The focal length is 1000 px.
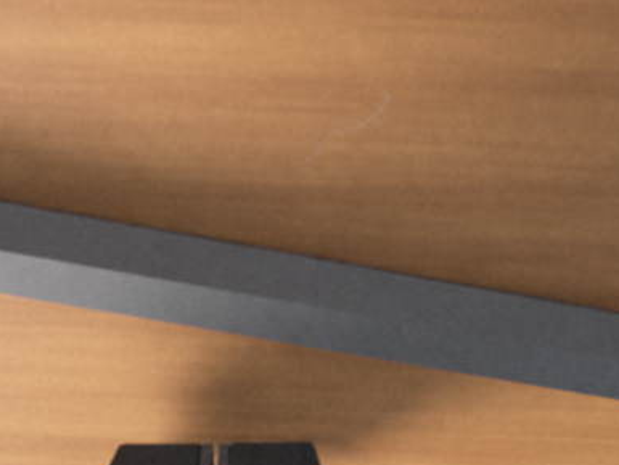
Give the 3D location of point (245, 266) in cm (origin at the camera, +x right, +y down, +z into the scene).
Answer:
(-0.7, 0.3, 10.1)

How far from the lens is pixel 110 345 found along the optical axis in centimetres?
11.6

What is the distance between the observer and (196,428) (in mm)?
123

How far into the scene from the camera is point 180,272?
0.327 feet

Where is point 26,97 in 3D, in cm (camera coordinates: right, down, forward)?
(-2.8, -1.3, 9.9)

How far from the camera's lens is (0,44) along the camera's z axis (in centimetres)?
9.6

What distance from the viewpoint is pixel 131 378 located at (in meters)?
0.119

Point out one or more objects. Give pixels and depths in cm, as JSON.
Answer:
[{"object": "pencil", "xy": [306, 300], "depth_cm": 10.1}]

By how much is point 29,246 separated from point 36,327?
0.020 meters

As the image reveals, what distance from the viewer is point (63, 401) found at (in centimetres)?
12.1

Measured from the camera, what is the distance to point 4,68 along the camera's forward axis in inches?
3.84

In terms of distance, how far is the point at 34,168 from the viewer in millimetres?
104
